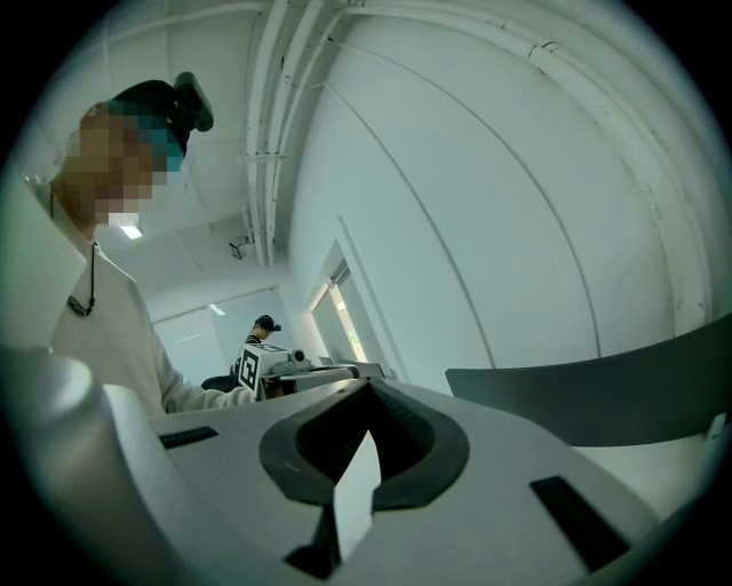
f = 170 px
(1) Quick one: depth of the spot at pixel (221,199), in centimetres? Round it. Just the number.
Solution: 203
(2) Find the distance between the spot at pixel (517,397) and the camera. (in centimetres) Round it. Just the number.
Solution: 29
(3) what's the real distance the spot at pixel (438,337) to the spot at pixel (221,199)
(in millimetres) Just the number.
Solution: 3371
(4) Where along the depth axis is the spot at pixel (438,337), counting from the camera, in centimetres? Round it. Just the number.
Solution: 61
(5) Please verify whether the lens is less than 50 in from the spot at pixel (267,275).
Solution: No.
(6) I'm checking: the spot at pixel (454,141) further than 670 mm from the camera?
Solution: No.
